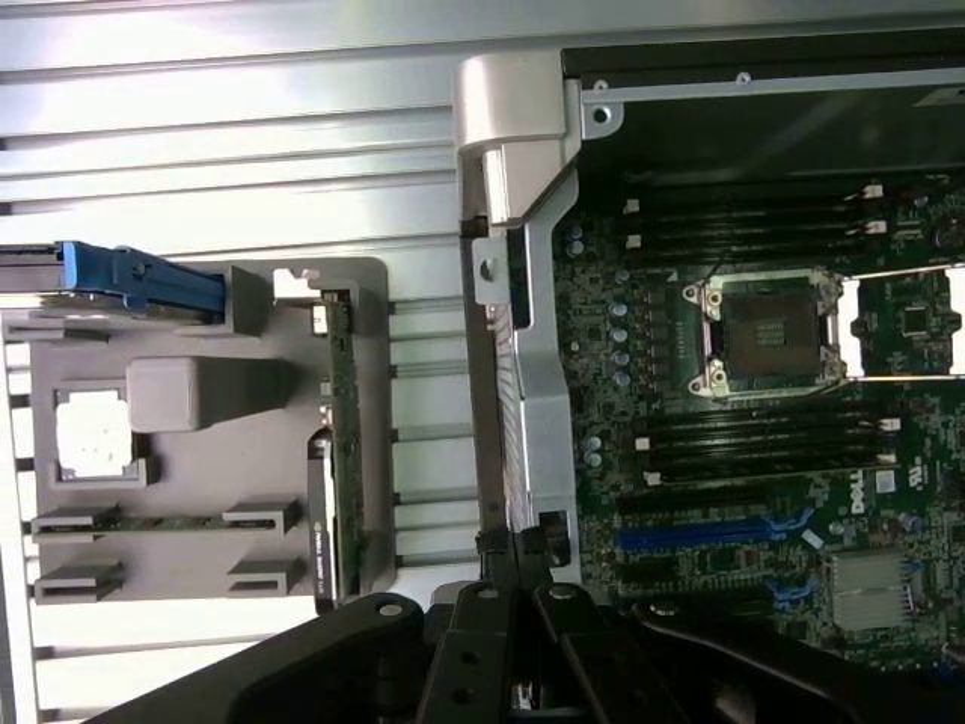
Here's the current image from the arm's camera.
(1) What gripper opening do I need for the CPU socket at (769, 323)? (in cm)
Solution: 8.3 centimetres
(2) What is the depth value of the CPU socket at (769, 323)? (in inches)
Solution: 13.9 inches
